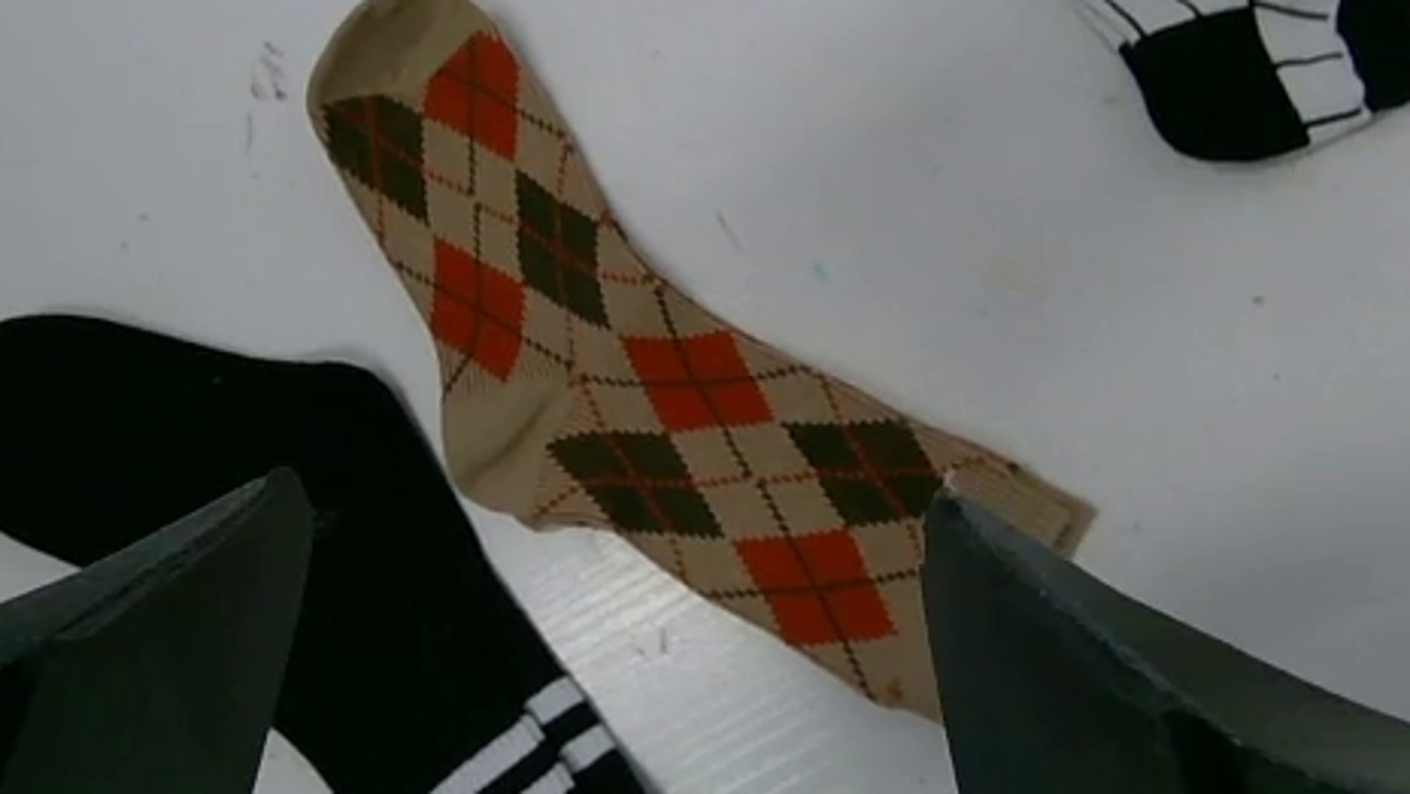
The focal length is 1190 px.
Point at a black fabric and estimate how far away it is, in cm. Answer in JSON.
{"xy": [1205, 77], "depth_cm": 34.8}
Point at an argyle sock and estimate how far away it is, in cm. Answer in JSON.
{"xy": [607, 404], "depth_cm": 38.0}
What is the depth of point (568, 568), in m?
0.386
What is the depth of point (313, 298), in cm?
42.4
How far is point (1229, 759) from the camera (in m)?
0.072
